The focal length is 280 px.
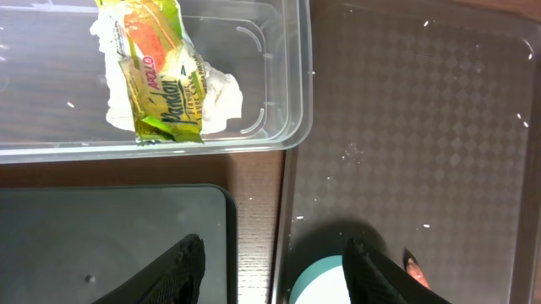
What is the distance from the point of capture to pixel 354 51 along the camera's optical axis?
0.930 ft

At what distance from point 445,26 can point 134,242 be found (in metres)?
0.392

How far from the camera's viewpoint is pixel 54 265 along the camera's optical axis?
249 mm

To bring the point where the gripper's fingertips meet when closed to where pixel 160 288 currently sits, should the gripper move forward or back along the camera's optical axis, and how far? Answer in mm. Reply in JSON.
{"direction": "back", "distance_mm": 35}

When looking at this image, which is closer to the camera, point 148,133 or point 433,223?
point 148,133

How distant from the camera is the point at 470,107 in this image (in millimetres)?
306

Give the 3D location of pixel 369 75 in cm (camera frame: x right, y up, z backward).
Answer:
(10.2, 8.1, -28.7)

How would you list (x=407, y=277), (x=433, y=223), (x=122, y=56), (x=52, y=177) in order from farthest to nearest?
(x=433, y=223), (x=52, y=177), (x=122, y=56), (x=407, y=277)

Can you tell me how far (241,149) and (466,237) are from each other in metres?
0.275

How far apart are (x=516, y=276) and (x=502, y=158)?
0.461ft

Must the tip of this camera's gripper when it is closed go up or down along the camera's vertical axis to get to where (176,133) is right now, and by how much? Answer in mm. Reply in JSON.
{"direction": "up", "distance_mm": 46}

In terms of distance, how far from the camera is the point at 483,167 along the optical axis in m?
0.311

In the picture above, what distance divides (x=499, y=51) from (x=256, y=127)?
0.290 meters

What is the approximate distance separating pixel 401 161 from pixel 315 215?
0.111 metres

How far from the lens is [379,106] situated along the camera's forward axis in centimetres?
29.0

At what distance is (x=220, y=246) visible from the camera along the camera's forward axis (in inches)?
10.62

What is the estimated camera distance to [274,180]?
27.8 cm

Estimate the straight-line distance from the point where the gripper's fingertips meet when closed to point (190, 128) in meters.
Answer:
0.120

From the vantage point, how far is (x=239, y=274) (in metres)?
0.275

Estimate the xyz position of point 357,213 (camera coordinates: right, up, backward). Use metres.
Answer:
(0.090, -0.064, -0.290)

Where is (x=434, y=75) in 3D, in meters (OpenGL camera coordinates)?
(0.177, 0.084, -0.298)

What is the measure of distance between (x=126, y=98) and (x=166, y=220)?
0.118 m

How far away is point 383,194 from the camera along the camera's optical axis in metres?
0.293

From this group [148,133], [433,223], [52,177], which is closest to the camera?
[148,133]

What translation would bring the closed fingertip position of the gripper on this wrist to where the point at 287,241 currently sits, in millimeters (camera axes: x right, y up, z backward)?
(17, -57, -184)

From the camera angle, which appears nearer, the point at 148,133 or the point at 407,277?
the point at 407,277

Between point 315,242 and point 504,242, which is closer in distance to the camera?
point 315,242
